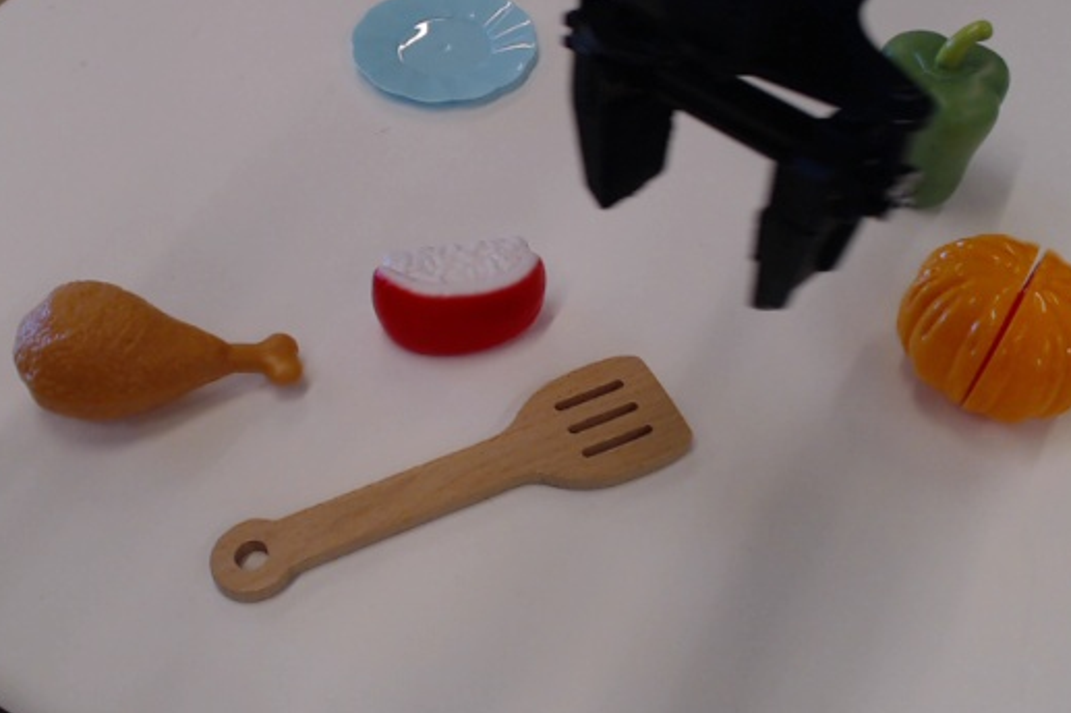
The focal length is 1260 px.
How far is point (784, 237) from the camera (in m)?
0.297
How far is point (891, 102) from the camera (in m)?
0.266
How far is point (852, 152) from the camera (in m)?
0.276
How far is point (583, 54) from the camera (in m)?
0.314
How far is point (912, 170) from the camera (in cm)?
27.7
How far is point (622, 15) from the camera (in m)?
0.311
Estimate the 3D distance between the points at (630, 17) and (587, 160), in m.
0.043
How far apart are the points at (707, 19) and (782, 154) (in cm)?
3.4
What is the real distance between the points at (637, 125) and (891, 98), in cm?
8.1
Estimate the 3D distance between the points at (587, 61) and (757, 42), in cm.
5.1
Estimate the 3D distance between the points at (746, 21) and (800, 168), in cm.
3.5
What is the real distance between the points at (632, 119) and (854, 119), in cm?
6.7
